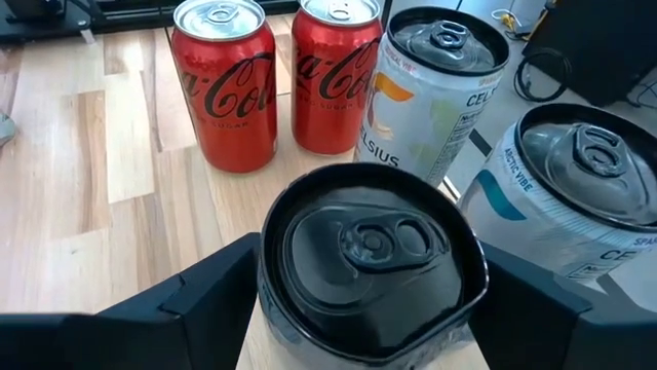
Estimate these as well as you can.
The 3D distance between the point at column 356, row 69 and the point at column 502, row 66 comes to 0.115 m.
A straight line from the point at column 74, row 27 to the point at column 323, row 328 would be 0.548 m long.
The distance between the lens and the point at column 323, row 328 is 0.077 m.
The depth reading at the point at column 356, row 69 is 0.233 m.
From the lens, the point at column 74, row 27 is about 0.437 m away.
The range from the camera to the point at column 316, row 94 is 0.249 m.
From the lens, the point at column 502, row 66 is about 0.135 m away.
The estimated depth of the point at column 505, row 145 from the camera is 0.116 m.
